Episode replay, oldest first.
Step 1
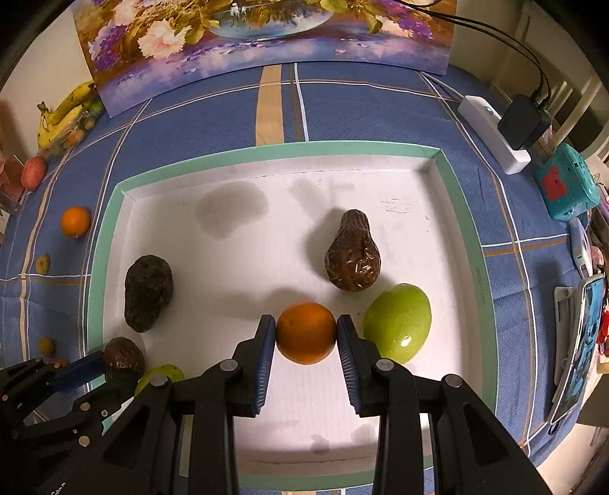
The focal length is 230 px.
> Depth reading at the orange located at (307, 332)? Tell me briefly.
Looks like 0.112 metres.
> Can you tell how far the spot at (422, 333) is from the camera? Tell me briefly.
Estimated at 0.108 metres.
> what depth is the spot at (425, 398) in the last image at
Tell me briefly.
Close to 0.063 metres.
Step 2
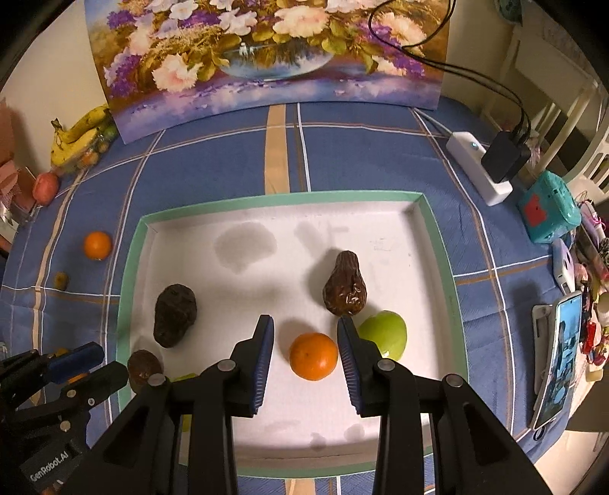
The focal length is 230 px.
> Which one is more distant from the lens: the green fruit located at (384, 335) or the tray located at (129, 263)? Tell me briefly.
The tray is the farther one.
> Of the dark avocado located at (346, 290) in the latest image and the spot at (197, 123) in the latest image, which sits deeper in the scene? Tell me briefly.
The spot at (197, 123) in the latest image, it's more distant.
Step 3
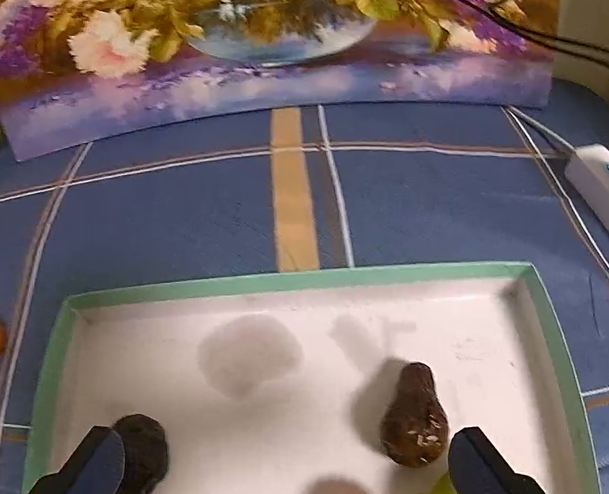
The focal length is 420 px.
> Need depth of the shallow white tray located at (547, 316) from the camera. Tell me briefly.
Depth: 0.211 metres.
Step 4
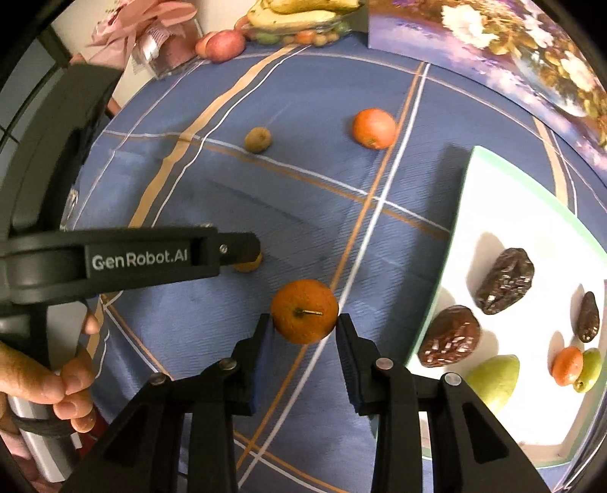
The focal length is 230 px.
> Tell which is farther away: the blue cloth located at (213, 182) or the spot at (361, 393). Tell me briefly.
The blue cloth located at (213, 182) is deeper.
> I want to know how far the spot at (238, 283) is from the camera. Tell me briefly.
0.169 metres, roughly.
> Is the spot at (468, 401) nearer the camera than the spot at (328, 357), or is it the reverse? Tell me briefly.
That would be the spot at (468, 401).
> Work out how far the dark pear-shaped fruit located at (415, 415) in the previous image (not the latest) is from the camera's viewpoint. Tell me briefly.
I'd estimate 0.174 metres.
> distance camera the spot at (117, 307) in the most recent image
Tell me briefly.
The camera is 0.183 metres from the spot at (117, 307) in the most recent image.
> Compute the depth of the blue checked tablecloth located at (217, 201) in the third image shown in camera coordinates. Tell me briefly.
I'd say 0.306 metres.
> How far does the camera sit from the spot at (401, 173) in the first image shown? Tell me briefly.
I'd say 0.179 metres.
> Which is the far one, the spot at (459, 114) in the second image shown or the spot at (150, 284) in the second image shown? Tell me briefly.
It would be the spot at (459, 114) in the second image shown.
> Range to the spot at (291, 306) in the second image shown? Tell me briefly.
Around 0.191 metres.
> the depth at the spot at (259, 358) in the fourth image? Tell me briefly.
I'd say 0.082 metres.
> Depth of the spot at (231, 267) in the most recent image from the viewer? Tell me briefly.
That's 0.174 metres.
